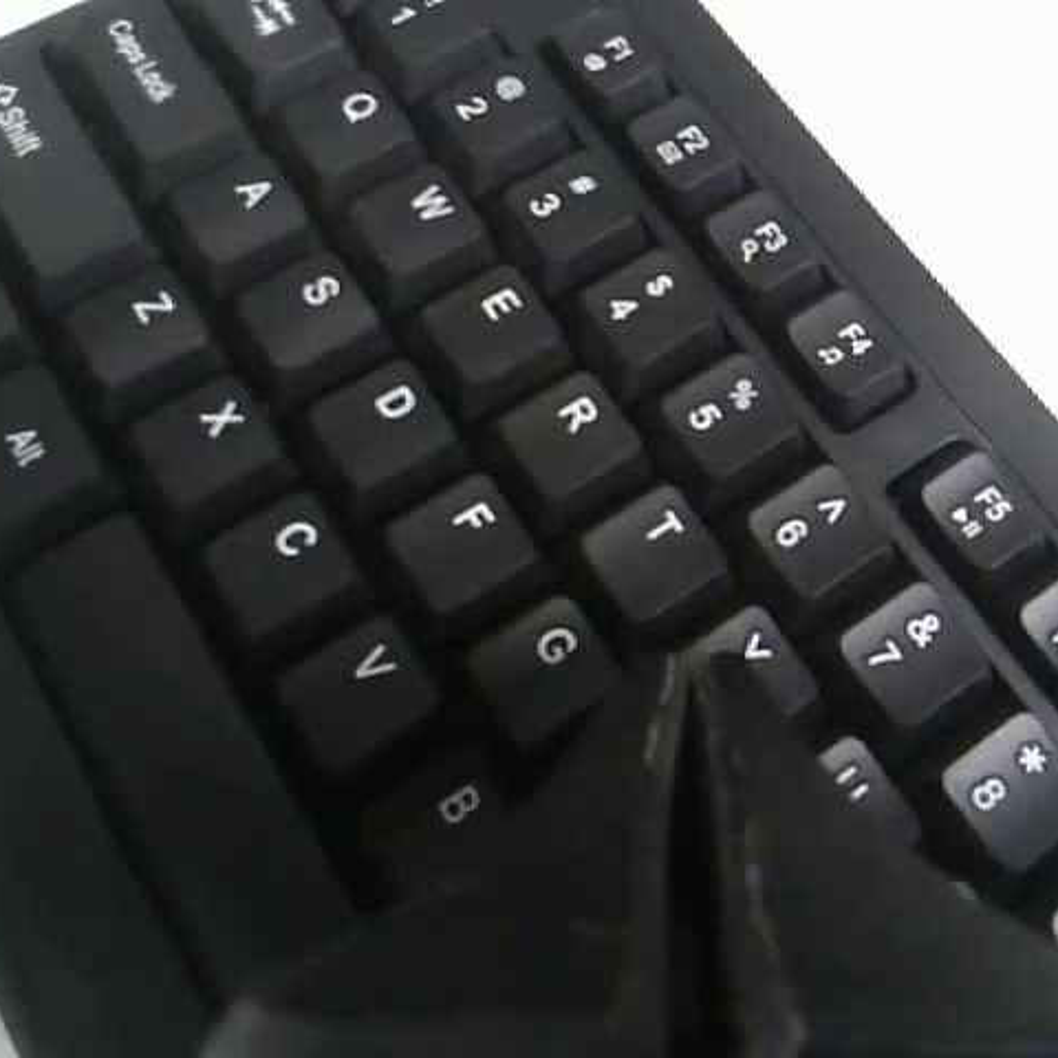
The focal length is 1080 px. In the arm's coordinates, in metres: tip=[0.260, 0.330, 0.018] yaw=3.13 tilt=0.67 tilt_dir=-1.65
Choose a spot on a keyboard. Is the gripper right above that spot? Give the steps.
Keyboard: pixel (446, 358)
Spot straight below the gripper: (683, 792)
Gap right in the image ≈ -0.032 m
Gap up in the image ≈ 0.054 m
Image right, in the arm's axes = (cos(yaw), sin(yaw)) = (cos(3.13), sin(3.13)) = (-1.000, 0.012)
Image up, in the arm's axes = (-sin(yaw), cos(yaw)) = (-0.012, -1.000)
Move = gap right × image right + gap up × image up = -0.032 × (-1.000, 0.012) + 0.054 × (-0.012, -1.000) = (0.031, -0.054) m
New position = tip + move = (0.260, 0.330) + (0.031, -0.054) = (0.291, 0.276) m
Length of the move = √(0.031² + (-0.054)²) = 0.062 m
Lined up (within 0.02 m)? 0.062 ≥ 0.02, so no
